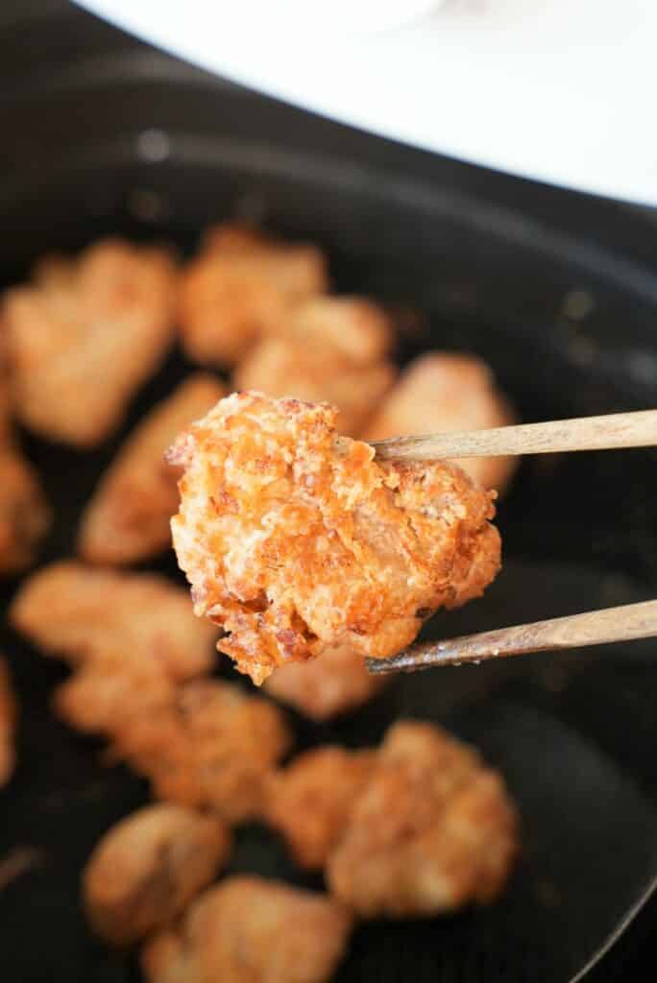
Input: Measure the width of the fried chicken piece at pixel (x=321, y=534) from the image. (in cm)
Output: 4.4
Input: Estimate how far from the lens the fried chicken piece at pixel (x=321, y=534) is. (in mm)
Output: 246
